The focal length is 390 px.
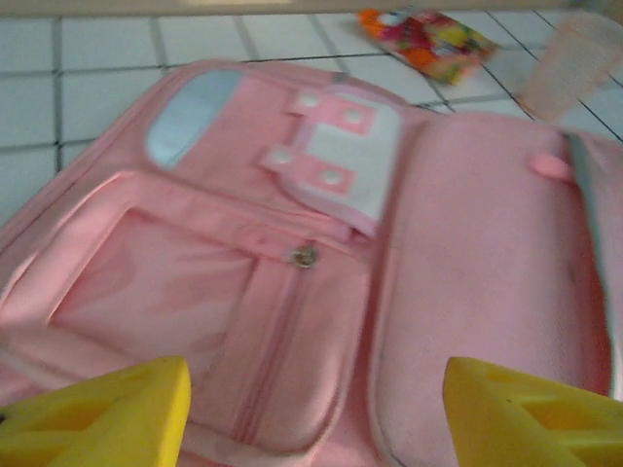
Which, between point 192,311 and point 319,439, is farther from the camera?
point 192,311

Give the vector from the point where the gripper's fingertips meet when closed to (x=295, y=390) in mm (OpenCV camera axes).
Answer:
(-7, 30, 66)

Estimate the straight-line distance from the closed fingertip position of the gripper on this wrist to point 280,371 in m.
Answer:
0.076

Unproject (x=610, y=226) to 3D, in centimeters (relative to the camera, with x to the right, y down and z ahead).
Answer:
(15.9, -0.5, 20.1)

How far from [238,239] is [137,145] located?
0.300 ft

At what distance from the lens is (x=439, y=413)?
161mm

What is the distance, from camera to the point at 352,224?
0.217 meters

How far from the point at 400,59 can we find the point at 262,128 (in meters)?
0.308

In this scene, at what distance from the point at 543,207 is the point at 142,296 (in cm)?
21.9

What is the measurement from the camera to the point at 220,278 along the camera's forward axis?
0.190 metres

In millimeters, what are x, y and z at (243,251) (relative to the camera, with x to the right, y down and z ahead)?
(-34, 8, 198)

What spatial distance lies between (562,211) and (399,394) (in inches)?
5.60

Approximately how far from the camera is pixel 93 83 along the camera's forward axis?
37.2cm

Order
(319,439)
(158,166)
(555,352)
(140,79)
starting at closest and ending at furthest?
(319,439), (555,352), (158,166), (140,79)

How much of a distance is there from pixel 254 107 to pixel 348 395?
195 millimetres

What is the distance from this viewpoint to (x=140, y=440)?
69 millimetres

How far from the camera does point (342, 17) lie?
1.703 feet

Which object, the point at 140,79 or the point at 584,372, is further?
the point at 140,79

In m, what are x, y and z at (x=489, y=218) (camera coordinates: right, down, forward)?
(0.100, -0.010, 0.214)

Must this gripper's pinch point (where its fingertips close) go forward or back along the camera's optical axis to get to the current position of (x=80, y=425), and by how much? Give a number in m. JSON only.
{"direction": "back", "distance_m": 0.022}

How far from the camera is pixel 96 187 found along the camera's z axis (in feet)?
0.662

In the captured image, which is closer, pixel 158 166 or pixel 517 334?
pixel 517 334

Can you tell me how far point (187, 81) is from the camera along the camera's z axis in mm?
269

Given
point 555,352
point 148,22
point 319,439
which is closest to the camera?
point 319,439

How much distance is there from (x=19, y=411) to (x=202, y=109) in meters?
0.223

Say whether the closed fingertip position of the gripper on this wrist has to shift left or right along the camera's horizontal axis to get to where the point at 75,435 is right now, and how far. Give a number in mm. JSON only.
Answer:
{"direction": "left", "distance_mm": 38}

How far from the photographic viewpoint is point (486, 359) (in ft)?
0.562
